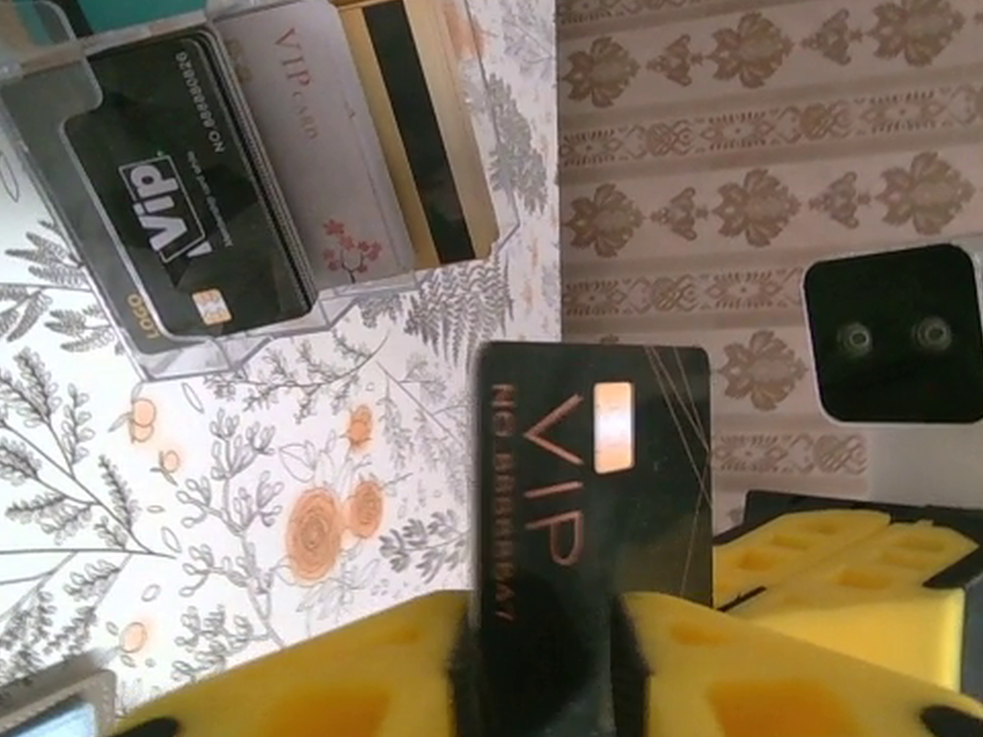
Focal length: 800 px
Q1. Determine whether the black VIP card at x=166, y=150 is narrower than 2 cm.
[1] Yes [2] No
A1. 2

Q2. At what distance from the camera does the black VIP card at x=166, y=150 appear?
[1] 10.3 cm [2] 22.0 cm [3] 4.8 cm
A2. 2

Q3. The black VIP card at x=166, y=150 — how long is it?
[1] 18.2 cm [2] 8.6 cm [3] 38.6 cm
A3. 2

